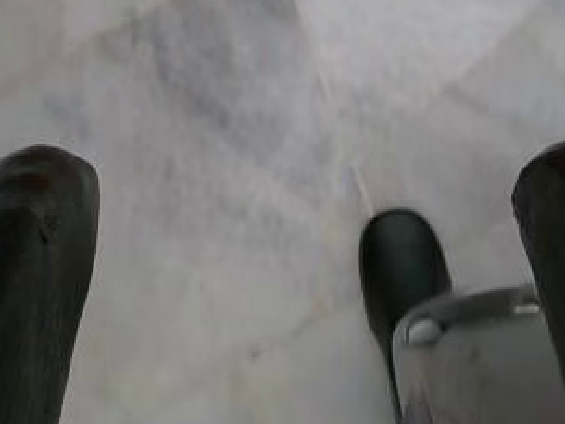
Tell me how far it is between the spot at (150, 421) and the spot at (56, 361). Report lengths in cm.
Roughly 59.0 cm
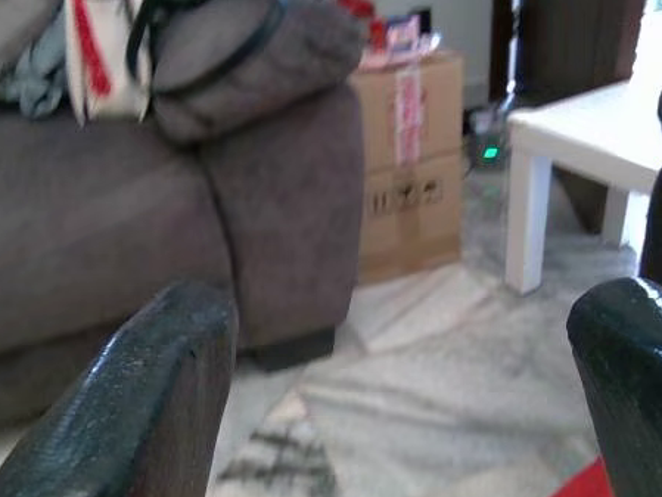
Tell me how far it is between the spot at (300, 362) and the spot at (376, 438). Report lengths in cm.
Roughly 20.1 cm
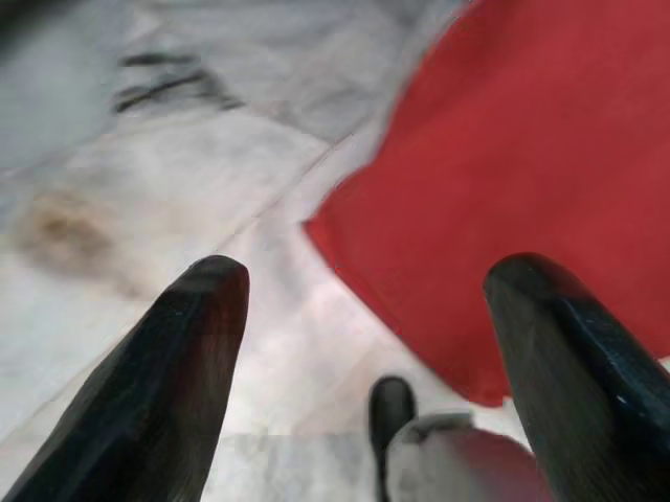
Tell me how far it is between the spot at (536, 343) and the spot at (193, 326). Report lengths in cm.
Roughly 6.0 cm
